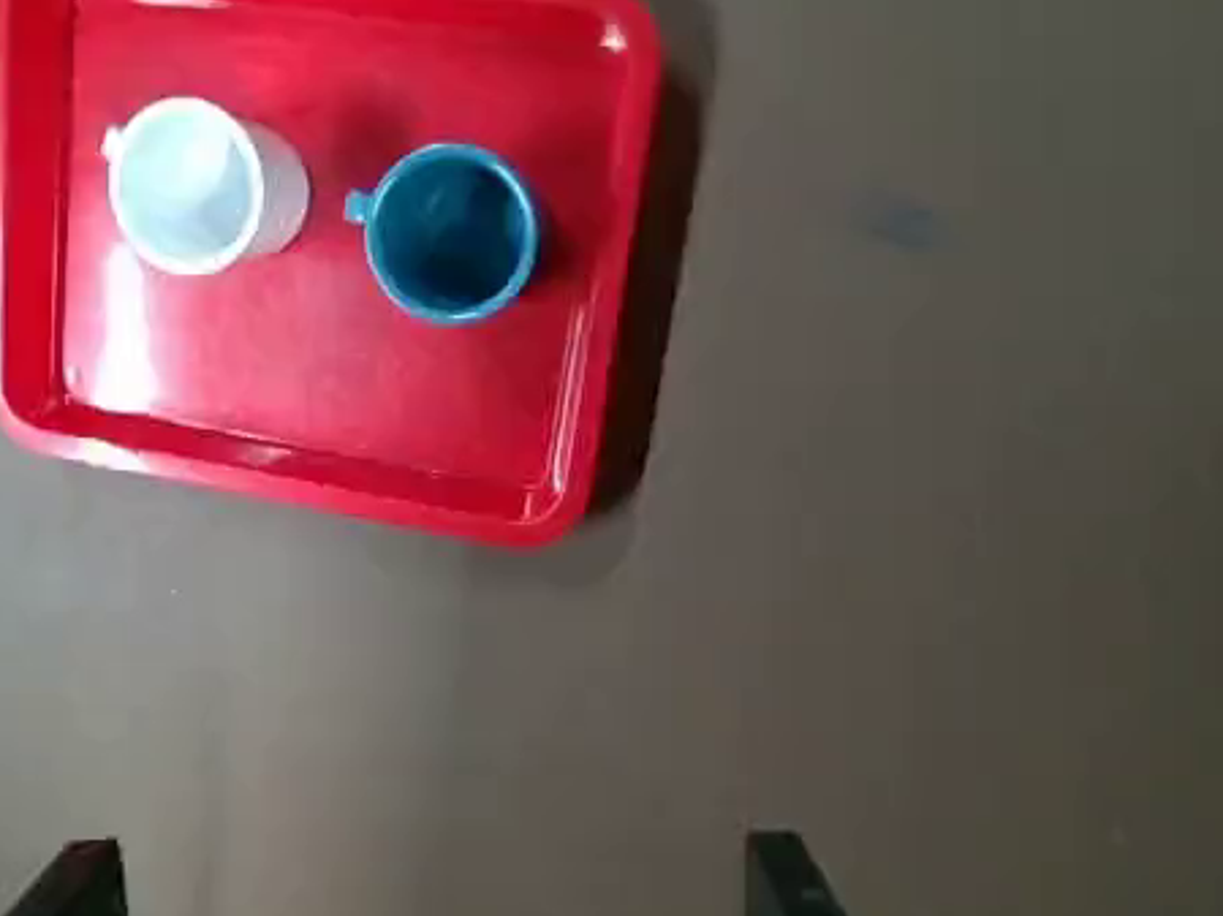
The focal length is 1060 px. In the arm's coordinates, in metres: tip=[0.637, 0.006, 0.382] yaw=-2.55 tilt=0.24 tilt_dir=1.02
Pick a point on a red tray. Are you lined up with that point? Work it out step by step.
Red tray: pixel (270, 376)
Going straight down, the gripper lands at: (654, 423)
Offset right in the picture ~ -0.204 m
Offset up in the picture ~ 0.020 m
Picture right, in the arm's axes = (cos(yaw), sin(yaw)) = (cos(-2.55), sin(-2.55)) = (-0.830, -0.558)
Picture up, in the arm's axes = (-sin(yaw), cos(yaw)) = (0.558, -0.830)
Move = offset right * picture right + offset up * picture up = -0.204 * (-0.830, -0.558) + 0.020 * (0.558, -0.830) = (0.180, 0.097) m
Target = tip + move = (0.637, 0.006) + (0.180, 0.097) = (0.817, 0.103) m
Length of the move = sqrt(0.180**2 + 0.097**2) = 0.204 m
Lined up (within 0.02 m)? 0.204 >= 0.02, so no
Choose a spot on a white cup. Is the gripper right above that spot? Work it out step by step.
White cup: pixel (210, 191)
Going straight down, the gripper lands at: (654, 423)
Offset right in the picture ~ -0.218 m
Offset up in the picture ~ 0.114 m
Picture right, in the arm's axes = (cos(yaw), sin(yaw)) = (cos(-2.55), sin(-2.55)) = (-0.830, -0.558)
Picture up, in the arm's axes = (-sin(yaw), cos(yaw)) = (0.558, -0.830)
Move = offset right * picture right + offset up * picture up = -0.218 * (-0.830, -0.558) + 0.114 * (0.558, -0.830) = (0.245, 0.027) m
Target = tip + move = (0.637, 0.006) + (0.245, 0.027) = (0.882, 0.033) m
Length of the move = sqrt(0.245**2 + 0.027**2) = 0.246 m
Lined up (within 0.02 m)? 0.246 >= 0.02, so no
